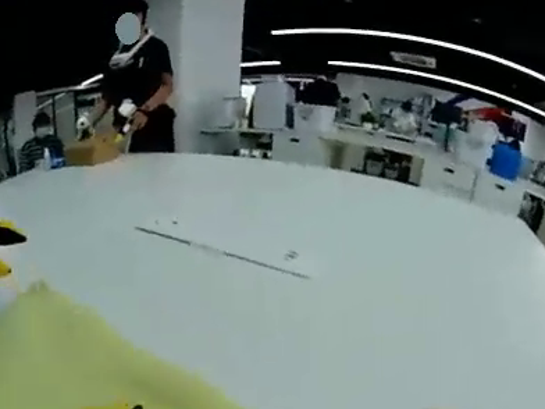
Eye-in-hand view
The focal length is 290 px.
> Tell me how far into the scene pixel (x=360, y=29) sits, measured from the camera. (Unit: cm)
Approximately 413.1 cm.
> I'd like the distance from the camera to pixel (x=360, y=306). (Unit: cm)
Roughly 26.0 cm from the viewpoint.
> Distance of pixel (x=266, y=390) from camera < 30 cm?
yes
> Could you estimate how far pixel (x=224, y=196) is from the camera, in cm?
The camera is 56.7 cm from pixel (x=224, y=196).
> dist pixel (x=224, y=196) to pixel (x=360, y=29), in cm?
487.2 cm or so.
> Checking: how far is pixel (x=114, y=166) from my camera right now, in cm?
I'd estimate 95.8 cm.
